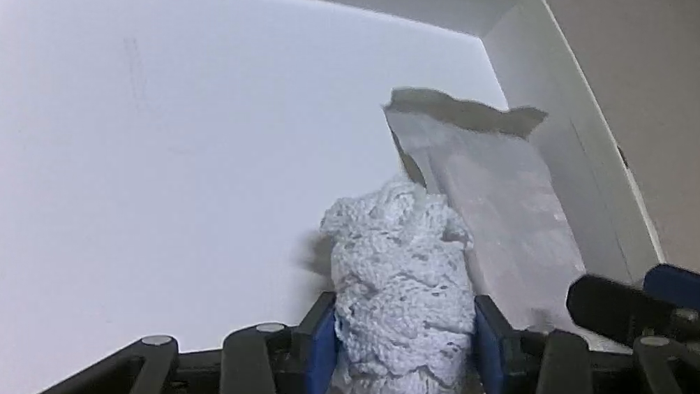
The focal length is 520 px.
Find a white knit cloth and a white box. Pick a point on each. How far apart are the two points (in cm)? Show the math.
White knit cloth: at (398, 257), depth: about 13.7 cm
White box: at (137, 77), depth: about 17.6 cm
Difference across the image: about 11.6 cm
Depth difference = 17.6 - 13.7 = 3.9 cm
Distance = sqrt(difference across the image^2 + depth difference^2) = sqrt(11.6^2 + 3.9^2) = 12.2 cm
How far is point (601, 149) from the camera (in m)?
0.231
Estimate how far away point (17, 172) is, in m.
0.136
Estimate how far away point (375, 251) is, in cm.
13.8
